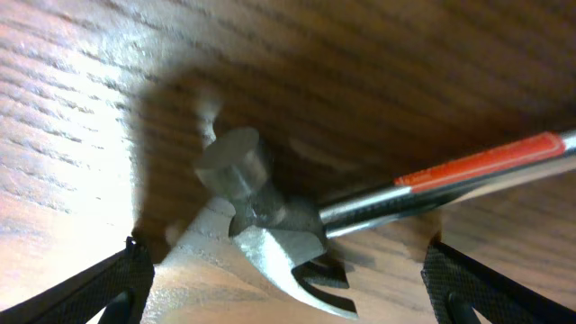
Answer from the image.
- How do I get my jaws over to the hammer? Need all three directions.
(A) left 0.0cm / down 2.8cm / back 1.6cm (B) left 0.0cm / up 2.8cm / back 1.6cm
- (B) left 0.0cm / up 2.8cm / back 1.6cm
